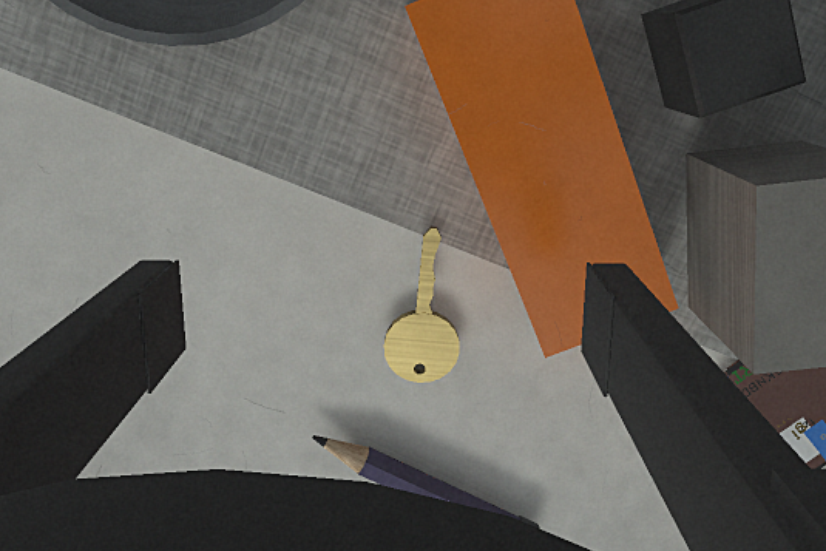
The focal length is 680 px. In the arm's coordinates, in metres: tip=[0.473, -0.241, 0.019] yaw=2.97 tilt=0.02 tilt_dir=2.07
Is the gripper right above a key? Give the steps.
Key: pixel (423, 329)
Going straight down, the gripper lands at: (391, 235)
Offset right in the image: about 0.010 m
Offset up in the image: about -0.031 m
Image right, in the arm's axes = (cos(yaw), sin(yaw)) = (cos(2.97), sin(2.97)) = (-0.985, 0.171)
Image up, in the arm's axes = (-sin(yaw), cos(yaw)) = (-0.171, -0.985)
Move = offset right * image right + offset up * image up = 0.010 * (-0.985, 0.171) + (-0.031) * (-0.171, -0.985) = (-0.005, 0.032) m
New position = tip + move = (0.473, -0.241) + (-0.005, 0.032) = (0.468, -0.209) m
Length of the move = sqrt((-0.005)^2 + 0.032^2) = 0.032 m
Lined up (within 0.02 m)? 0.032 >= 0.02, so no
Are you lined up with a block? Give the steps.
Block: pixel (539, 136)
Going straight down, the gripper lands at: (391, 235)
Offset right in the image: about 0.043 m
Offset up in the image: about 0.036 m
Image right, in the arm's axes = (cos(yaw), sin(yaw)) = (cos(2.97), sin(2.97)) = (-0.985, 0.171)
Image up, in the arm's axes = (-sin(yaw), cos(yaw)) = (-0.171, -0.985)
Move = offset right * image right + offset up * image up = 0.043 * (-0.985, 0.171) + 0.036 * (-0.171, -0.985) = (-0.049, -0.028) m
New position = tip + move = (0.473, -0.241) + (-0.049, -0.028) = (0.424, -0.269) m
Length of the move = sqrt((-0.049)^2 + (-0.028)^2) = 0.056 m
Lined up (within 0.02 m)? 0.056 >= 0.02, so no
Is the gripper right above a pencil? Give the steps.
Pencil: pixel (403, 476)
Going straight down, the gripper lands at: (391, 235)
Offset right in the image: about 0.004 m
Offset up in the image: about -0.083 m
Image right, in the arm's axes = (cos(yaw), sin(yaw)) = (cos(2.97), sin(2.97)) = (-0.985, 0.171)
Image up, in the arm's axes = (-sin(yaw), cos(yaw)) = (-0.171, -0.985)
Move = offset right * image right + offset up * image up = 0.004 * (-0.985, 0.171) + (-0.083) * (-0.171, -0.985) = (0.010, 0.082) m
New position = tip + move = (0.473, -0.241) + (0.010, 0.082) = (0.483, -0.159) m
Length of the move = sqrt(0.010^2 + 0.082^2) = 0.083 m
Lined up (within 0.02 m)? 0.083 >= 0.02, so no
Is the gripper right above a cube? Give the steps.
Cube: pixel (724, 47)
Going straight down, the gripper lands at: (391, 235)
Offset right in the image: about 0.088 m
Offset up in the image: about 0.061 m
Image right, in the arm's axes = (cos(yaw), sin(yaw)) = (cos(2.97), sin(2.97)) = (-0.985, 0.171)
Image up, in the arm's axes = (-sin(yaw), cos(yaw)) = (-0.171, -0.985)
Move = offset right * image right + offset up * image up = 0.088 * (-0.985, 0.171) + 0.061 * (-0.171, -0.985) = (-0.097, -0.045) m
New position = tip + move = (0.473, -0.241) + (-0.097, -0.045) = (0.376, -0.286) m
Length of the move = sqrt((-0.097)^2 + (-0.045)^2) = 0.107 m
Lined up (within 0.02 m)? 0.107 >= 0.02, so no
